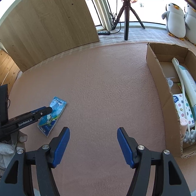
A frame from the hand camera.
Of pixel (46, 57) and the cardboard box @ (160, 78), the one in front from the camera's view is the cardboard box @ (160, 78).
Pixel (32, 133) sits 22.7 cm from the camera.
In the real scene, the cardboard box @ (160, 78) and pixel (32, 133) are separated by 37.4 cm, point to point.
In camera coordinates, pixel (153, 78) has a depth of 20.7 cm.
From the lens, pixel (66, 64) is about 32.7 cm away.
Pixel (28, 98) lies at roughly 30.8 cm from the camera.
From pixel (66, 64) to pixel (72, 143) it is 28.0 cm.
